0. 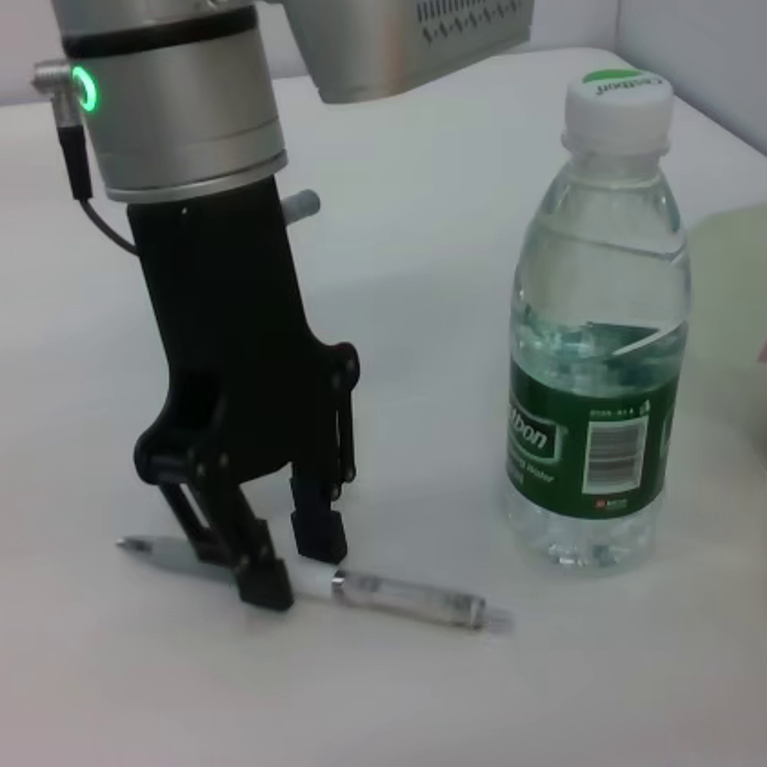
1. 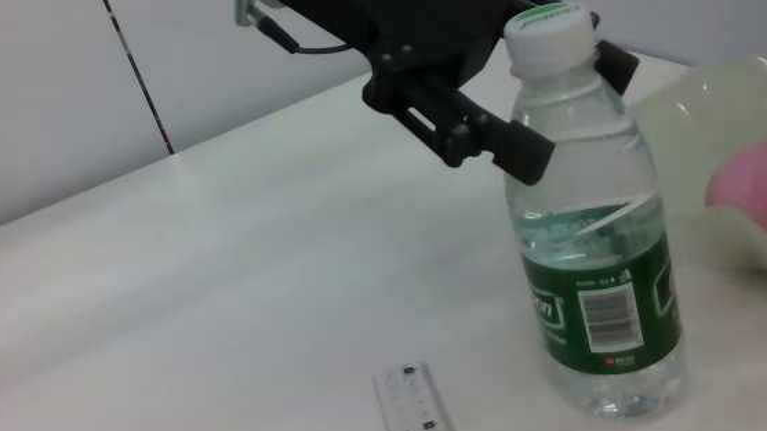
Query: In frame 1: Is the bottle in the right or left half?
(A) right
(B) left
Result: (A)
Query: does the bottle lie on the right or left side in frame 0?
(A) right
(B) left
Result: (A)
